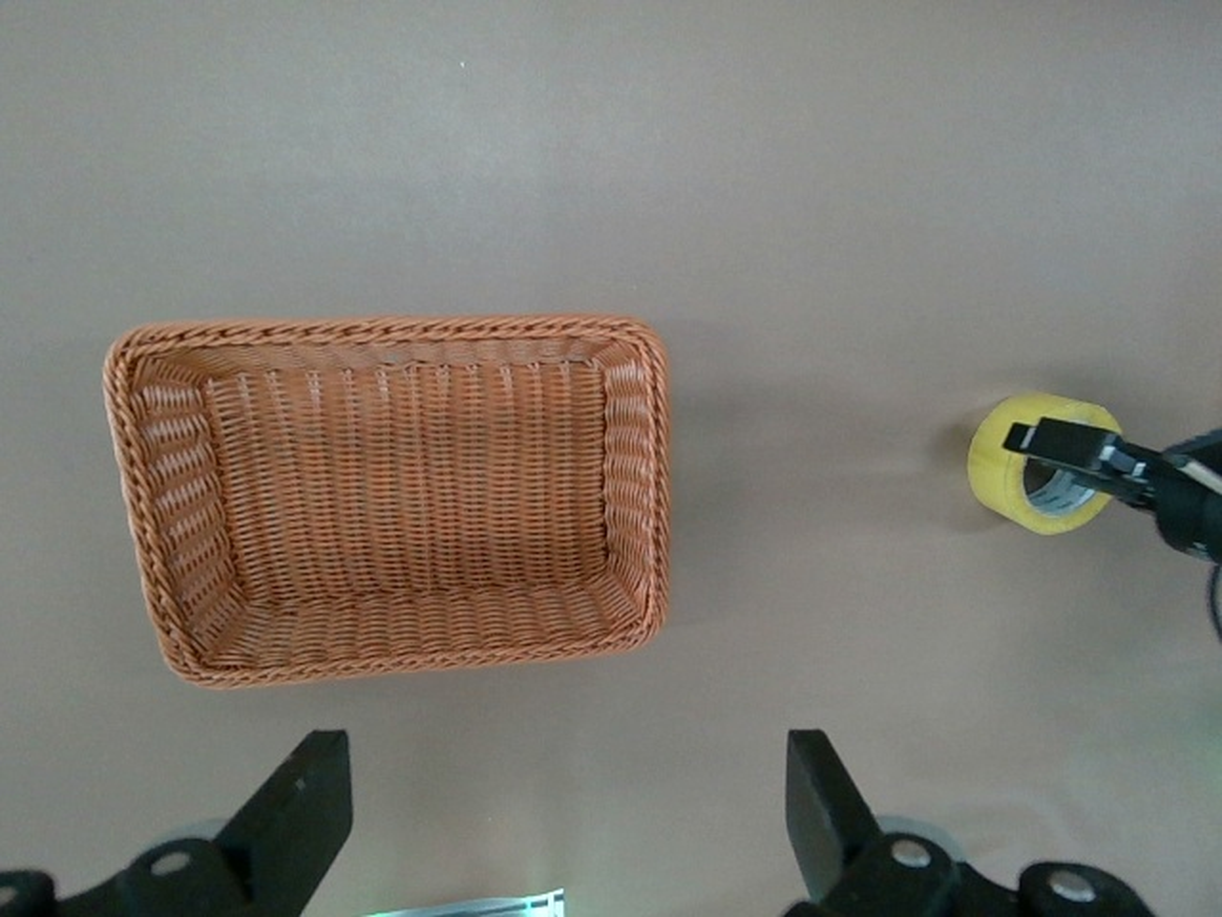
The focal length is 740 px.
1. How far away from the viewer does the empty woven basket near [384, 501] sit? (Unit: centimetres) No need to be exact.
54 cm from the camera.
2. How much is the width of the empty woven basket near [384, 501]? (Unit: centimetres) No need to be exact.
Somewhere near 24 cm.
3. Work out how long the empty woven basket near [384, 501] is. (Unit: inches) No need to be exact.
That's around 13 in.
